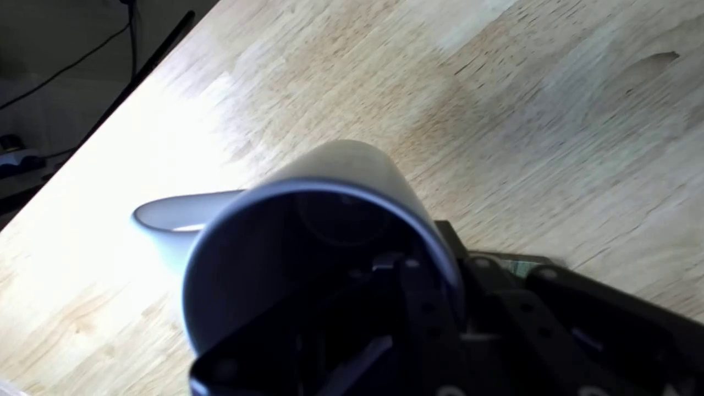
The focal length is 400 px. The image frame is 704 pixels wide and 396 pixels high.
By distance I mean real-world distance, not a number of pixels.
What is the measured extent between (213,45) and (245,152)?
0.083 m

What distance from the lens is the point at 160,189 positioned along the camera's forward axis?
345 mm

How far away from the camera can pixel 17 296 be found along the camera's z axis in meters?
0.390

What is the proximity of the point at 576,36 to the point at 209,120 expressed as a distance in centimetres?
28.0

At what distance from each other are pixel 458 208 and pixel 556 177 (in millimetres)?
79

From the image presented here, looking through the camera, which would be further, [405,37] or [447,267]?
[405,37]

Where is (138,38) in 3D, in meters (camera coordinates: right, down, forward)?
(-0.522, -0.393, 0.979)

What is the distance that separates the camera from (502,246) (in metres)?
0.340

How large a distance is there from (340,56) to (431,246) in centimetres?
22.3

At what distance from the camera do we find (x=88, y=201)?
0.354m

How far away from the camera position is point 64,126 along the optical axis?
104.6cm

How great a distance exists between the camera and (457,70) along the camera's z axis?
29.8 centimetres

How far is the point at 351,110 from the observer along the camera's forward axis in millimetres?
313

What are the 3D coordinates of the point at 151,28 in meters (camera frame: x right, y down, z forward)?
(-0.487, -0.412, 0.971)

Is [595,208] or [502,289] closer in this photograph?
[502,289]

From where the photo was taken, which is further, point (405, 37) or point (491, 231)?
point (491, 231)

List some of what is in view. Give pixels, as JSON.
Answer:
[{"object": "mug", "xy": [352, 162]}]

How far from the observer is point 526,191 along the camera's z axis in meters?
0.323
